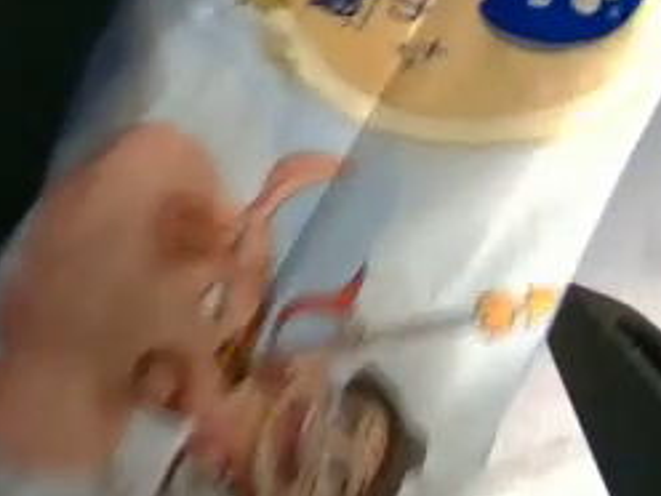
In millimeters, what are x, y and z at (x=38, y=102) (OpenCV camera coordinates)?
(-74, -37, 217)

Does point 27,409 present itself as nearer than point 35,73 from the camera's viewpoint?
Yes

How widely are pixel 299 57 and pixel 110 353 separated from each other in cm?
4.5

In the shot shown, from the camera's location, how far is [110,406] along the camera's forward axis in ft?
0.349

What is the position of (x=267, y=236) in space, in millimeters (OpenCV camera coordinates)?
(-8, -1, 109)

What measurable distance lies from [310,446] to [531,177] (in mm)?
42

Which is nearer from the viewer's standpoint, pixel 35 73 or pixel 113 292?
pixel 113 292

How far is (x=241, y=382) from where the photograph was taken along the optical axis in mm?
106

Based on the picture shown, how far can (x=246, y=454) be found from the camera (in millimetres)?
106

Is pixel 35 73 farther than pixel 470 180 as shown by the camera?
Yes

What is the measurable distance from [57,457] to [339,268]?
43 mm

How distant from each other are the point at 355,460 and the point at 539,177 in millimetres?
40

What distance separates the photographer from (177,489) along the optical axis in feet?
0.346

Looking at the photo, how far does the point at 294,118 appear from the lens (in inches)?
4.47

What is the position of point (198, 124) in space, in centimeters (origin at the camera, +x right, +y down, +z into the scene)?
(-1.7, -1.6, 11.3)

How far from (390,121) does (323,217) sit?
0.048 feet

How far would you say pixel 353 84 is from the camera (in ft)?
0.377

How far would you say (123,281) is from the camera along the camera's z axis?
0.108 meters

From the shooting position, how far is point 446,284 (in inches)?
4.28

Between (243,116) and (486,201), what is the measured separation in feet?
0.103

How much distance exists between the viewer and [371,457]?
0.106 metres
